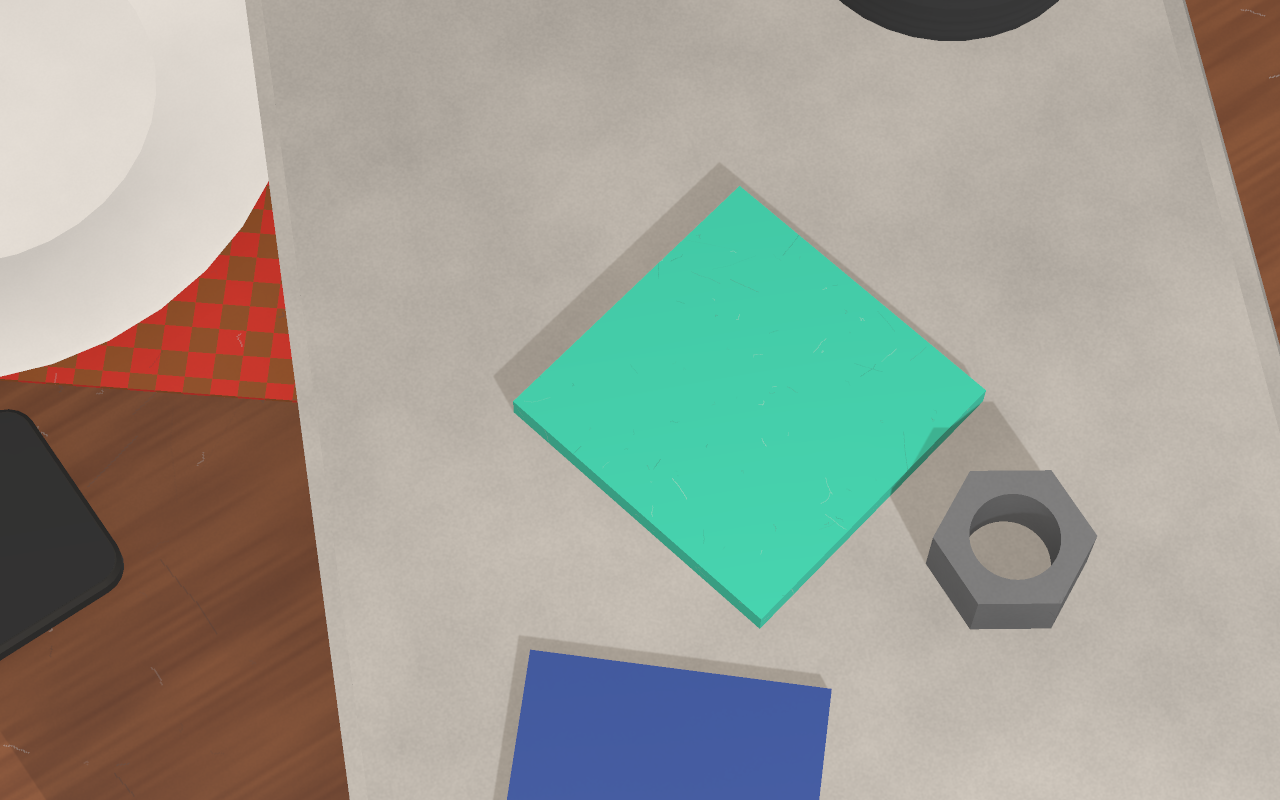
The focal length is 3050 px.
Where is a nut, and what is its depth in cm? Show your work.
Pixel: (1028, 509)
Edges: (968, 626), (1051, 470)
Size in the image = sqrt((1051 - 968)**2 + (626 - 470)**2) = 177 px
True size ~ 4.0 cm
Distance = focal length * true size / size in the image = 3050 * 4.0 / 177 = 68.9 cm
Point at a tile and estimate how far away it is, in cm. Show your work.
Pixel: (749, 405)
Edges: (627, 293), (874, 511)
Size in the image = sqrt((874 - 627)**2 + (511 - 293)**2) = 329 px
True size ~ 7.9 cm
Distance = focal length * true size / size in the image = 3050 * 7.9 / 329 = 73.2 cm
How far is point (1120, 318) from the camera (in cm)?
72.6
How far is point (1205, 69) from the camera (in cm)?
105.8
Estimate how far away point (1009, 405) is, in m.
0.717
